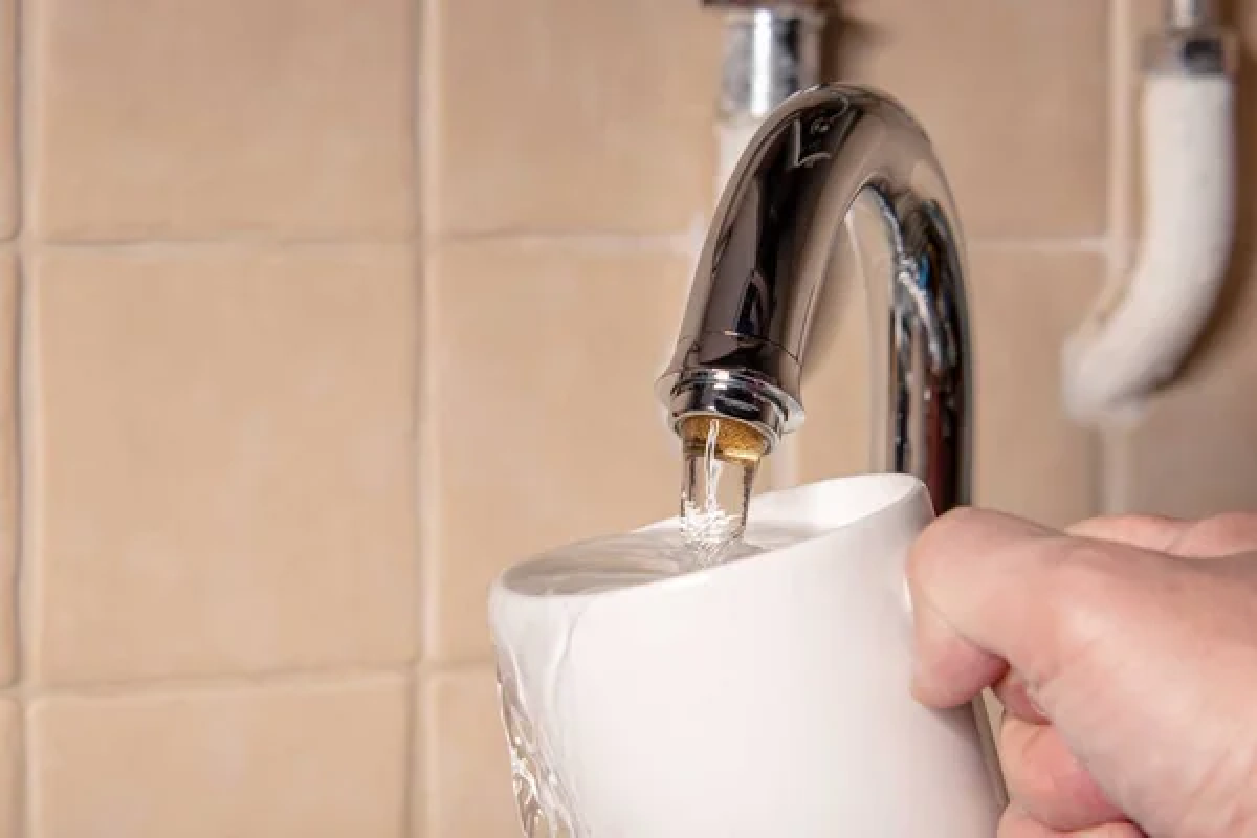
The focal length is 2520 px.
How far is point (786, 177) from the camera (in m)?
0.48
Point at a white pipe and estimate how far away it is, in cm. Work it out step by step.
Position in the image: (1167, 250)
Opposite edges: (1109, 417), (1218, 74)
Size in the image = √((1218 − 1109)² + (417 − 74)²) = 360 px
True size ≈ 9.6 cm
Distance from the camera = focal length × true size / size in the image = 2520 × 9.6 / 360 = 67.2 cm
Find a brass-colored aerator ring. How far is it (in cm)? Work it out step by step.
Position in the image: (725, 438)
Opposite edges: (677, 428), (767, 449)
Size in the image = √((767 − 677)² + (449 − 428)²) = 92 px
True size ≈ 1.7 cm
Distance from the camera = focal length × true size / size in the image = 2520 × 1.7 / 92 = 46.6 cm
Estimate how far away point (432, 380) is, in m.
0.65
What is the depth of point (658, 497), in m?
0.67
